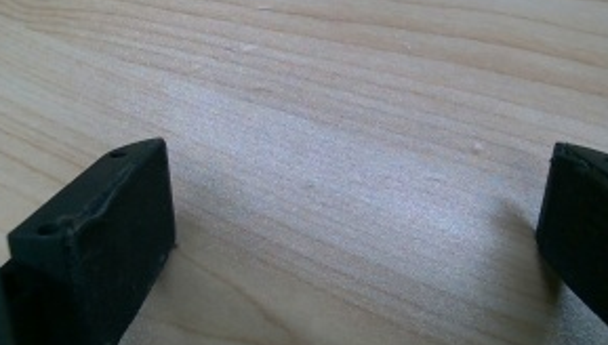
Input: How far from the camera would you say the spot at pixel [238, 196] is?
Output: 10.5 centimetres.
Input: So how far away from us is the spot at pixel [240, 89] in this picture?
Output: 11.7 centimetres.
Input: Distance, the spot at pixel [240, 89] to the spot at pixel [83, 125]?
Output: 4.0 centimetres.
Input: Find the depth of the spot at pixel [421, 1].
Output: 12.9 centimetres.
